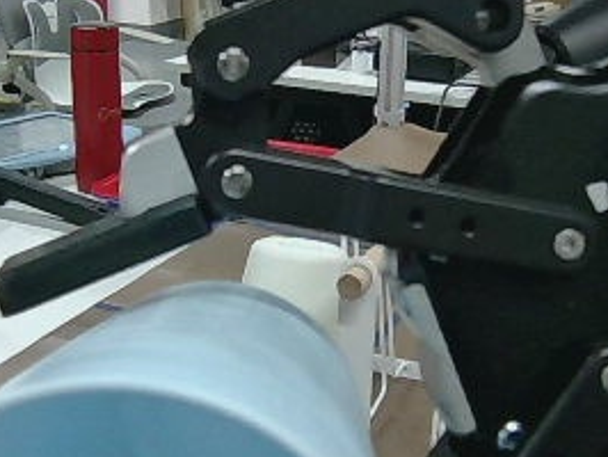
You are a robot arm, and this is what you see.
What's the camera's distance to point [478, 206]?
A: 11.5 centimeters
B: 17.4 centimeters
B
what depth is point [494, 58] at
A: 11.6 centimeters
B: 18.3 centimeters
B
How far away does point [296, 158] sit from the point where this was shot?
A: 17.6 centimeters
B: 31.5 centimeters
A
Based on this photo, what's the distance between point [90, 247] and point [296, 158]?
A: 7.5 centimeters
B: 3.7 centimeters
B
